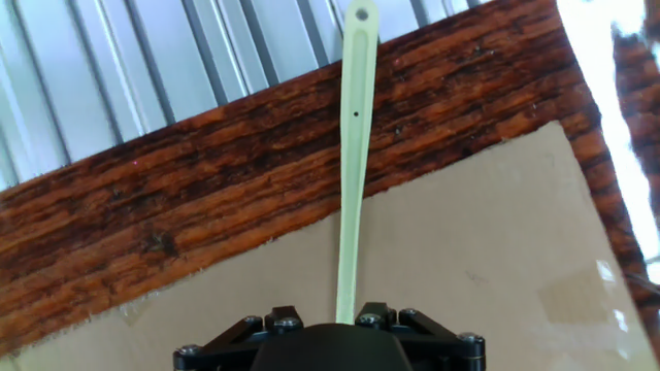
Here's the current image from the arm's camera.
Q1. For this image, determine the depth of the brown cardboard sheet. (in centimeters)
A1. 32.9

